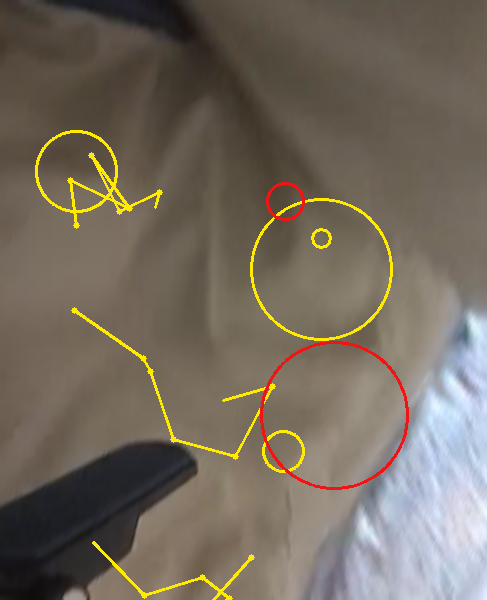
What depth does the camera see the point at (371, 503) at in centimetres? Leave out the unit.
37.0
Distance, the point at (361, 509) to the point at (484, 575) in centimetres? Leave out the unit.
9.9
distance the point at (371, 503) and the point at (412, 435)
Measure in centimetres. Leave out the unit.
5.7
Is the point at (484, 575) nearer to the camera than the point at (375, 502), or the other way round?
point at (484, 575)
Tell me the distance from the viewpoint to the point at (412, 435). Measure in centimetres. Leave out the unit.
36.4
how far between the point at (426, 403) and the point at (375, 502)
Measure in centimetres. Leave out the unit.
7.8
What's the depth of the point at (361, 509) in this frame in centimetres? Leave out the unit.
37.5
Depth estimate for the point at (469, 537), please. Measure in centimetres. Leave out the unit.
33.2
